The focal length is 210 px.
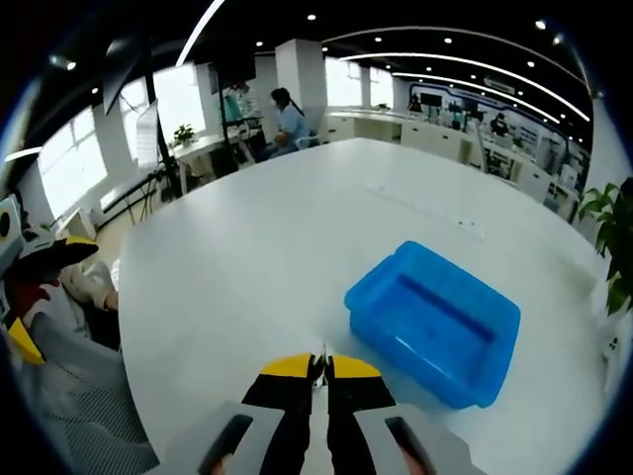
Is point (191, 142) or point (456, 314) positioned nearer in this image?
point (456, 314)

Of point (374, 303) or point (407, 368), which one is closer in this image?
point (407, 368)

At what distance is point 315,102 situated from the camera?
314.4 cm

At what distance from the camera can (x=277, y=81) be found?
3137 millimetres

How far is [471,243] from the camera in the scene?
30.3 centimetres

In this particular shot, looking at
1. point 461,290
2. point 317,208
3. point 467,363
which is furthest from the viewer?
point 317,208

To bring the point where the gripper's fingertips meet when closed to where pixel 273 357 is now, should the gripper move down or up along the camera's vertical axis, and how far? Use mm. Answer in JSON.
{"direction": "down", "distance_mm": 47}

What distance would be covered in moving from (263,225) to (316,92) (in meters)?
3.92

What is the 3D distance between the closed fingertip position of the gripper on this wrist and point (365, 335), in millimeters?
79

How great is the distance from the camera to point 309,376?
77mm

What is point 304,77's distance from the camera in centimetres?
264.4

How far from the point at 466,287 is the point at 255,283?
0.26m

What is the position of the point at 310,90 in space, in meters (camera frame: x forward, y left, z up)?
(2.912, 0.161, 2.862)

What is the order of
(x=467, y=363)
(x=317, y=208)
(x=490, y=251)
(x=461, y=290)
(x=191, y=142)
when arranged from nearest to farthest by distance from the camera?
(x=467, y=363)
(x=461, y=290)
(x=490, y=251)
(x=317, y=208)
(x=191, y=142)

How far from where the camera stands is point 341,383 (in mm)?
71

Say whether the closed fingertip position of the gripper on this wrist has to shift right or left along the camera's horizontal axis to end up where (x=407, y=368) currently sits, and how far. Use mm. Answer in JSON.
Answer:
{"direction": "right", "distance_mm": 78}

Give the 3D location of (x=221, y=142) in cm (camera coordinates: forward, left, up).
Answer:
(158.6, 90.1, 99.9)

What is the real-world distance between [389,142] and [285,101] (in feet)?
7.16

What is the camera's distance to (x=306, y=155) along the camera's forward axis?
0.74 metres

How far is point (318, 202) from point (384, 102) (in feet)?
19.78

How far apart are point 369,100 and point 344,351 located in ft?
20.11

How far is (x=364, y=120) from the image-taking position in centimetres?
254.2

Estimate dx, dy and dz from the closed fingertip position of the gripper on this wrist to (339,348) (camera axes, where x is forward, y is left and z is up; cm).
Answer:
(7.1, -1.7, -3.7)

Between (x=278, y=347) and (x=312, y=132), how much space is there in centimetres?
211.0

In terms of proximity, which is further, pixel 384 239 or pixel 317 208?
pixel 317 208

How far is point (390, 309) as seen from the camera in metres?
0.23

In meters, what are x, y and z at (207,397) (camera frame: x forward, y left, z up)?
(0.153, 0.114, -0.149)
